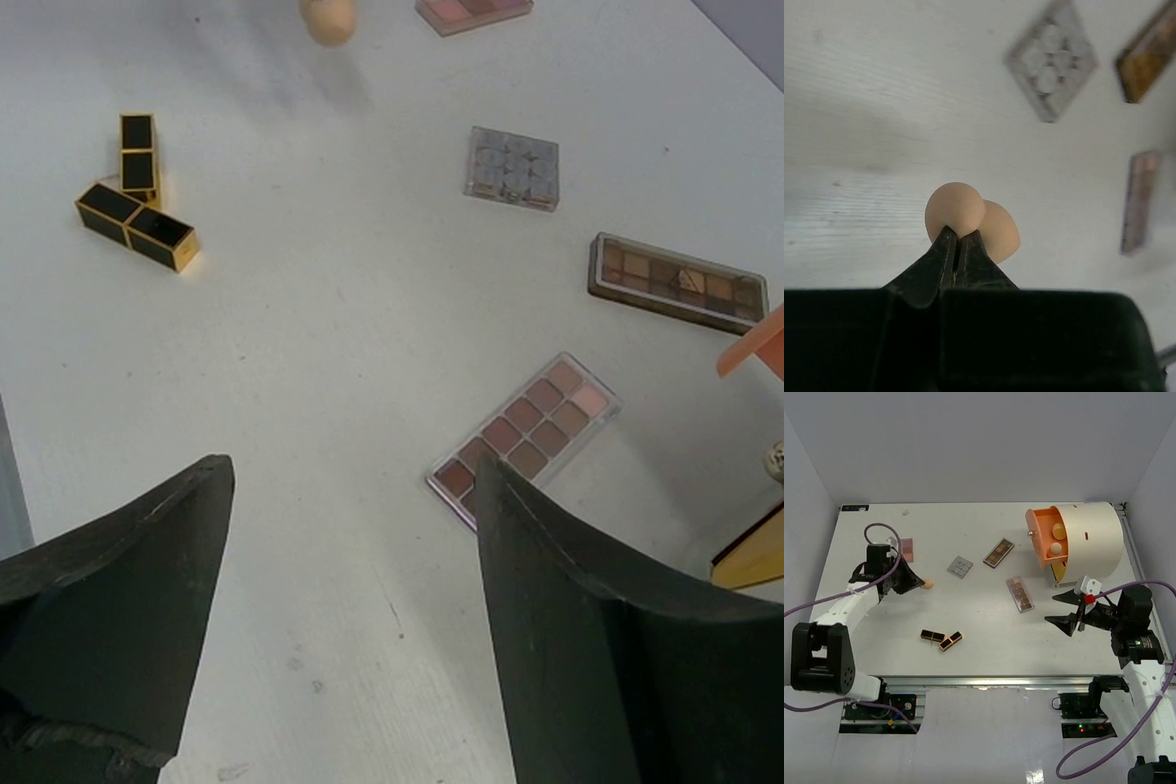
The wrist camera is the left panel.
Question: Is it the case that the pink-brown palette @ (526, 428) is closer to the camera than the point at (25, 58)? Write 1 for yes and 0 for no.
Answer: 1

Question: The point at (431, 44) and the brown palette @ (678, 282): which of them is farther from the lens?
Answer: The point at (431, 44)

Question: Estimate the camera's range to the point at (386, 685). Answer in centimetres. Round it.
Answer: Around 31 cm

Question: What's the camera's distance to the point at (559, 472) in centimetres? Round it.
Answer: Around 38 cm

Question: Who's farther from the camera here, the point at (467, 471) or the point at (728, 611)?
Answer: The point at (467, 471)

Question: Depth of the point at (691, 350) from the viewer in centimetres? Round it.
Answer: Around 44 cm

